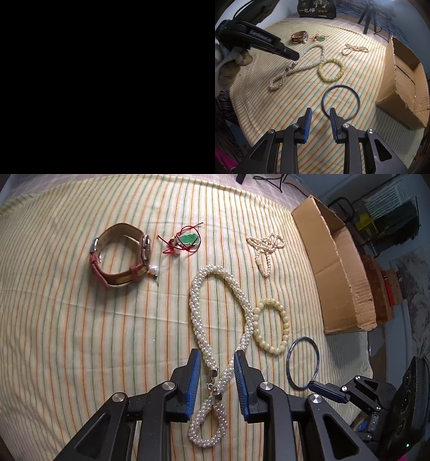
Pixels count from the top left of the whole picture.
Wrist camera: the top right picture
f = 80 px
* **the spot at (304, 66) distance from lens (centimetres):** 17.9
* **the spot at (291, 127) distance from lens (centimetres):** 7.4
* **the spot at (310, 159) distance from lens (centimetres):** 10.5
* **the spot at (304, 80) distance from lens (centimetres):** 16.7
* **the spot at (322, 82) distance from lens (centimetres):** 16.3
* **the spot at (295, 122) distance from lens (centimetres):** 13.3
